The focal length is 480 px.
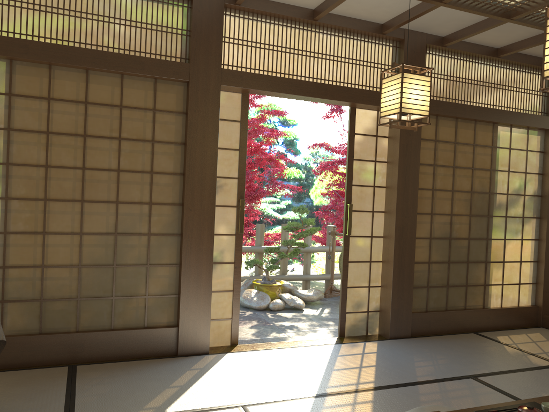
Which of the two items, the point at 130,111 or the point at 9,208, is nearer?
the point at 9,208

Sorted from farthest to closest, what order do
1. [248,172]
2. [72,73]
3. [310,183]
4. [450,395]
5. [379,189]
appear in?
[310,183], [248,172], [379,189], [72,73], [450,395]

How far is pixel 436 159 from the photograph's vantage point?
4.86 meters

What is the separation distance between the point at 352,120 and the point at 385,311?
1899 mm

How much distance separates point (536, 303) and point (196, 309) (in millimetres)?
3955

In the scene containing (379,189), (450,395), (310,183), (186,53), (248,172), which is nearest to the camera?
(450,395)

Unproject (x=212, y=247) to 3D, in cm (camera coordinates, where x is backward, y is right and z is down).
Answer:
(-393, -52, 34)

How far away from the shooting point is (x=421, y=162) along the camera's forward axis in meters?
4.80

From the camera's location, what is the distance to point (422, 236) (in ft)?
15.9

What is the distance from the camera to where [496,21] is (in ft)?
13.5

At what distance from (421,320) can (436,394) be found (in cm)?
154

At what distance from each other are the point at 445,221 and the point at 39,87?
154 inches

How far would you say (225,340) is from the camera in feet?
13.8

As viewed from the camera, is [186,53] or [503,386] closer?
[503,386]

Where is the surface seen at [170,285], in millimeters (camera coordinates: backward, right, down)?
(-3906, -852, 654)

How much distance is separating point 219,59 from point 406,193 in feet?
7.12

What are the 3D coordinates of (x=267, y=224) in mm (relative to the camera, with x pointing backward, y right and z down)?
(-10904, -166, 424)

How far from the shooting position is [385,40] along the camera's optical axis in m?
4.59

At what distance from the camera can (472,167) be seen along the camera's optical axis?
5041 millimetres

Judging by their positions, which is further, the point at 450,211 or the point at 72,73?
the point at 450,211

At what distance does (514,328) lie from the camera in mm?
5262

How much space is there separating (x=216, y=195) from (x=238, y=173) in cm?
28

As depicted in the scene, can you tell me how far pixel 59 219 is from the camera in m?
3.58
